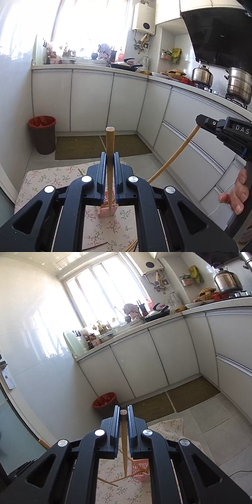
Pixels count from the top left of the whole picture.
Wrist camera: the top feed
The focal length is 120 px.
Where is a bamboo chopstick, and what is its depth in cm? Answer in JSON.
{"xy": [110, 143], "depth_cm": 10.5}
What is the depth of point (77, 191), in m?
0.065
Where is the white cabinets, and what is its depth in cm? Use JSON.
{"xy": [91, 101], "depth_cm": 116.1}
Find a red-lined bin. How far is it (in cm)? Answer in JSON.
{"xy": [43, 134], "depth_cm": 87.5}
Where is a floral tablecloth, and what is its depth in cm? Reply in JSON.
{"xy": [48, 180], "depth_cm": 47.6}
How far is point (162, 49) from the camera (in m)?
1.299
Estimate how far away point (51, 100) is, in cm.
103.5
